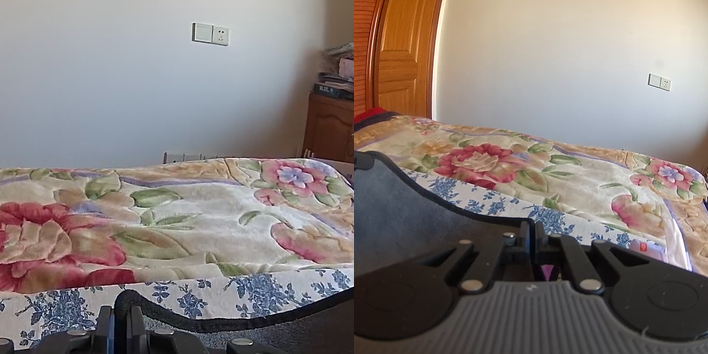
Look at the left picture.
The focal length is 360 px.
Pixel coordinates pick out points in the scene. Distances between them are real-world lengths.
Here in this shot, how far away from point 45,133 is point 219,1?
0.956m

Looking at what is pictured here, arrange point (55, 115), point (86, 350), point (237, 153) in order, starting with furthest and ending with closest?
point (237, 153)
point (55, 115)
point (86, 350)

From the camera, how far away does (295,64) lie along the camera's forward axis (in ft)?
5.481

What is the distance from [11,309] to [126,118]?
1.249m

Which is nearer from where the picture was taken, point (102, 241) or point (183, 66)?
point (102, 241)

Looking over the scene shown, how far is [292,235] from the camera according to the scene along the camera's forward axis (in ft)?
1.926

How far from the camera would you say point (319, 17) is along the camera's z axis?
5.370 ft

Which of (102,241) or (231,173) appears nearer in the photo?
(102,241)

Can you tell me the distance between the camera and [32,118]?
1.367 m

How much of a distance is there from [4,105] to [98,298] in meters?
1.214

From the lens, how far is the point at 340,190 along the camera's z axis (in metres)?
0.840

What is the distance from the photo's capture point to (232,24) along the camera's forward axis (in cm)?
151.9

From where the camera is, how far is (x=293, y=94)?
171.8cm

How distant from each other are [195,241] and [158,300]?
7.43 inches

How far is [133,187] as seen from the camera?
2.315ft

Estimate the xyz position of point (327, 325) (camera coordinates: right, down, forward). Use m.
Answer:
(0.107, 0.097, 0.217)

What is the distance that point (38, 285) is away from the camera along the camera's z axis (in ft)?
1.276

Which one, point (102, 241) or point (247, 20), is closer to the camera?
point (102, 241)

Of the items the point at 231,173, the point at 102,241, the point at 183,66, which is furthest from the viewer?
the point at 183,66

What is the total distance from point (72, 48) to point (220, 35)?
646 mm

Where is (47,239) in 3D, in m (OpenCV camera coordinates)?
(-0.190, 0.090, 0.499)

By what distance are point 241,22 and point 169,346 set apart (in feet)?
5.439

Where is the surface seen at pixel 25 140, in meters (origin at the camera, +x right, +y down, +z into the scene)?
(-0.612, -0.163, 1.382)
